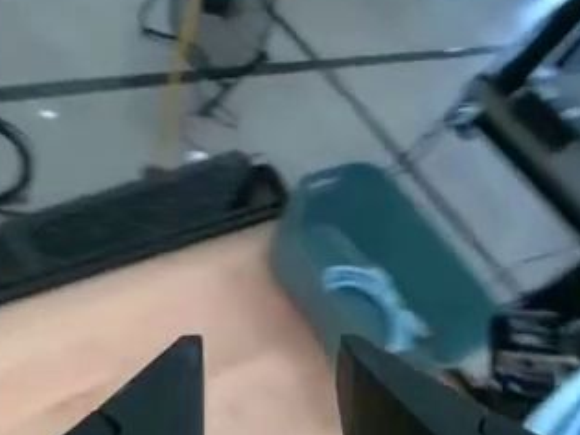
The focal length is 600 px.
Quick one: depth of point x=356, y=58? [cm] 321.3 cm
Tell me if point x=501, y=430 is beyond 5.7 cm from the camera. yes
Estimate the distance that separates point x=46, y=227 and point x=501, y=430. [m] 0.935 m
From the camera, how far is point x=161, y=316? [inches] 25.1 in
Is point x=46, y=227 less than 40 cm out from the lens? no
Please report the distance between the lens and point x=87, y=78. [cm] 207.2 cm
